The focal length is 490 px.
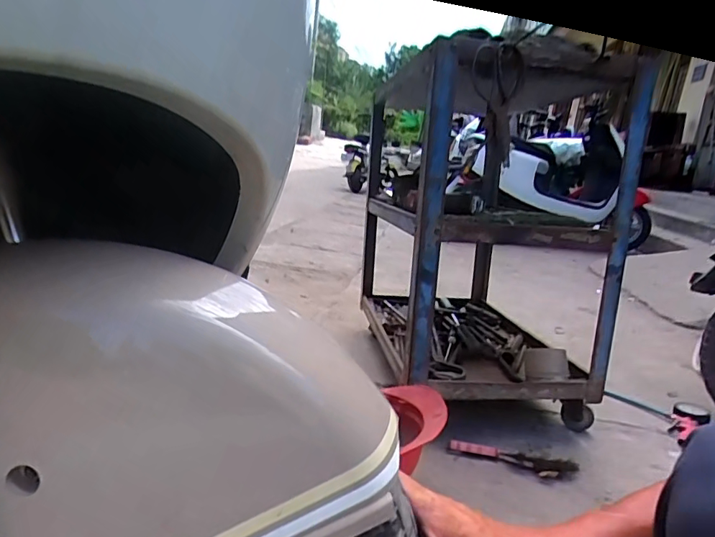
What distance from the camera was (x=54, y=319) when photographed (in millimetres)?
250

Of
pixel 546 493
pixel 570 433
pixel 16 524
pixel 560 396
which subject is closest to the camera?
pixel 16 524

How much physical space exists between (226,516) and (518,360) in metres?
0.99

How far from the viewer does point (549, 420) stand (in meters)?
1.10

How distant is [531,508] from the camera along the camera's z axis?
2.795 ft

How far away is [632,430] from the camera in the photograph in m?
1.10

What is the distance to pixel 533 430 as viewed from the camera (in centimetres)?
105.8

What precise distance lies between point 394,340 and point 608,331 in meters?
0.47

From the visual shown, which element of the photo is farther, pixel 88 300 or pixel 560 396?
pixel 560 396

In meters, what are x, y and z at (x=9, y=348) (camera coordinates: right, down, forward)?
(-0.170, 0.039, 0.240)

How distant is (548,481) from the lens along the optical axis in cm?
89.5

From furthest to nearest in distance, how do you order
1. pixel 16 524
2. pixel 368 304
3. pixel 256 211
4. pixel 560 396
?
pixel 368 304 > pixel 560 396 > pixel 256 211 > pixel 16 524

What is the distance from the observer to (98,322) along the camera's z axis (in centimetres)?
25.7

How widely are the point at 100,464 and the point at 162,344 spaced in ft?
0.21

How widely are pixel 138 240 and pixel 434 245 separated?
1.802ft

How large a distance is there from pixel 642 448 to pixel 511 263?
1.65m

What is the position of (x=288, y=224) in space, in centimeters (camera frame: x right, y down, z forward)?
(-40.2, -25.6, 284.6)

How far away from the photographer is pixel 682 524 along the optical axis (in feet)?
0.86

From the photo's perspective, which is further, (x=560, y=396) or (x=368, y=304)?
(x=368, y=304)

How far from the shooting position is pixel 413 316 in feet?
2.95

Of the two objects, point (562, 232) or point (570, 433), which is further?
point (570, 433)

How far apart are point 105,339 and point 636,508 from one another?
365 mm

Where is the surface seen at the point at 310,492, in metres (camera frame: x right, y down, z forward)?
(-0.025, 0.120, 0.263)
